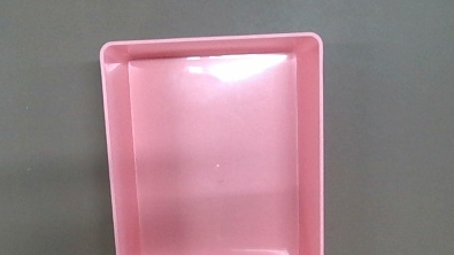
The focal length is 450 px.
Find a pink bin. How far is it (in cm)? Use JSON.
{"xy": [213, 118], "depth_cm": 59.1}
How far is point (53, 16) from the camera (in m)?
0.57
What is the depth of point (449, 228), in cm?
61.1
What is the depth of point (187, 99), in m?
0.59
